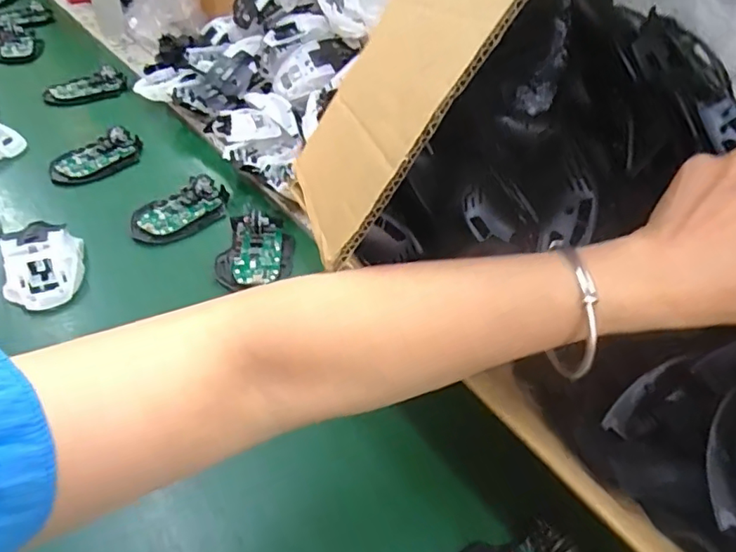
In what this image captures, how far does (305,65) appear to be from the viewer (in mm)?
714

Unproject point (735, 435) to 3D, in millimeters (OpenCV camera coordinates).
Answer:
(188, 81, 285)

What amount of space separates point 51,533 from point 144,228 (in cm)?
39.6

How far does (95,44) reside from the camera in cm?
92.4

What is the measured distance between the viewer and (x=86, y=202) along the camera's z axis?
2.070 ft

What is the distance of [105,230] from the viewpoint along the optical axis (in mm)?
582

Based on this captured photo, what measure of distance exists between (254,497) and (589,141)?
33.8cm

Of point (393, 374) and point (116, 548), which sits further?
point (116, 548)

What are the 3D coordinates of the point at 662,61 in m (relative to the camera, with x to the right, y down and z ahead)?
(0.189, -0.137, 0.357)

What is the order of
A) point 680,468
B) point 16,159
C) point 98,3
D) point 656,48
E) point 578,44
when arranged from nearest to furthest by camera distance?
point 680,468 < point 656,48 < point 578,44 < point 16,159 < point 98,3

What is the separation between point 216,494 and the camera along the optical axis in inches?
15.31

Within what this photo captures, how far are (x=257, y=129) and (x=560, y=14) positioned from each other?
0.403 m

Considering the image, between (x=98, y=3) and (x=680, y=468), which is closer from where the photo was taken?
(x=680, y=468)

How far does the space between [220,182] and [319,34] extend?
24.0 centimetres

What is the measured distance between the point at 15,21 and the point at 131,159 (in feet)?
1.589

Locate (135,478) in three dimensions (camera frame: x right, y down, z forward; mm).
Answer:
(-101, 88, 242)

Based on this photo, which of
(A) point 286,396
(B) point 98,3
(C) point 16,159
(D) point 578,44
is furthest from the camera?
(B) point 98,3

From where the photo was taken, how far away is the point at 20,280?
502 millimetres

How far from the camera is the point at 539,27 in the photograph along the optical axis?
39.4cm

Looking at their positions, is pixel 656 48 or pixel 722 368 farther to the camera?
pixel 656 48

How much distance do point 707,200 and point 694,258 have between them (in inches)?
1.17

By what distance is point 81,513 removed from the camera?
237mm

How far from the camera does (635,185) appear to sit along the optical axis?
0.347m
